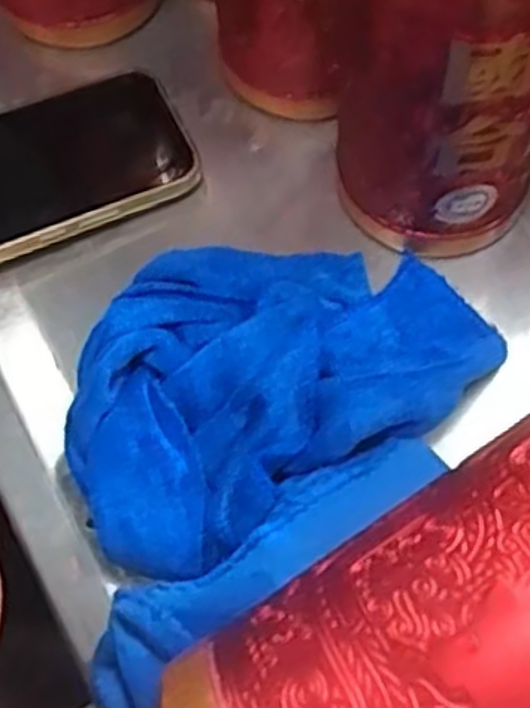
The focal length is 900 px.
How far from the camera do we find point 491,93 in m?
0.286

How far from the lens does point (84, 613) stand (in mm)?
339

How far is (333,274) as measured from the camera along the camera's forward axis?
37.2 centimetres

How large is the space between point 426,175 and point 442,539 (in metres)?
0.162

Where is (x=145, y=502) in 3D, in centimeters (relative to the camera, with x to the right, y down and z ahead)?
(-4.1, 5.0, 32.1)

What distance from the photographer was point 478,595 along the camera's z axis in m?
0.200

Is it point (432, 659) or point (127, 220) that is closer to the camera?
point (432, 659)

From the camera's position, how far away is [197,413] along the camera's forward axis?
1.083ft

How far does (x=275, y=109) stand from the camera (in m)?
0.412

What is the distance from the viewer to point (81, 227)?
1.273 feet

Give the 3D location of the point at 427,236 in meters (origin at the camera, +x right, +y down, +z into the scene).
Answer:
(0.068, -0.050, 0.369)

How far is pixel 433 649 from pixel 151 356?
0.167 meters

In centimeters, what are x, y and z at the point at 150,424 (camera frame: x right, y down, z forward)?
(-4.0, 2.3, 32.1)

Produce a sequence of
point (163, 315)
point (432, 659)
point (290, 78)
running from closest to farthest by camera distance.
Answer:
point (432, 659) → point (163, 315) → point (290, 78)

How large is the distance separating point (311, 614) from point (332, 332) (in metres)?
0.146

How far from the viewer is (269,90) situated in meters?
0.401

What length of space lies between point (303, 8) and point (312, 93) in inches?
2.14

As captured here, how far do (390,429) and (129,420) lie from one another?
0.304 feet

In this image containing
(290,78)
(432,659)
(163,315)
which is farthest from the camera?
(290,78)

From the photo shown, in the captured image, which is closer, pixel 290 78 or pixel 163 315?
pixel 163 315

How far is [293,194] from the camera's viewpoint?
401 millimetres
